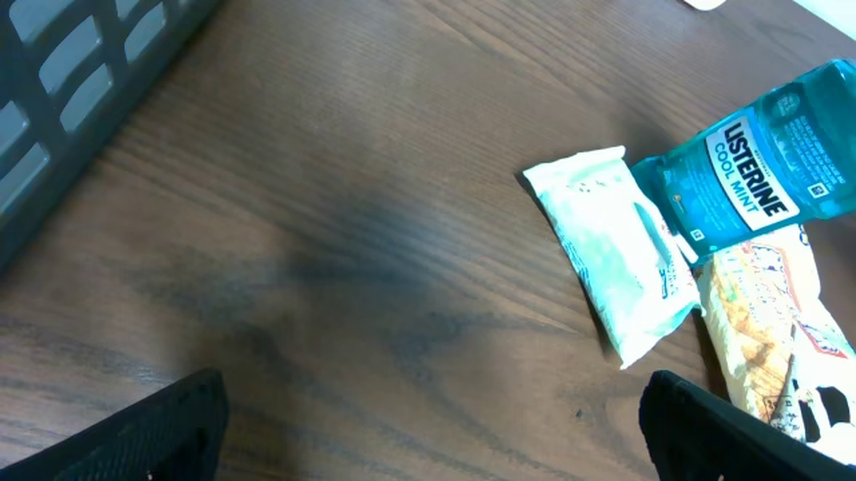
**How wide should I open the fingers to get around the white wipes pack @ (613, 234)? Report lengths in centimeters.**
5.7

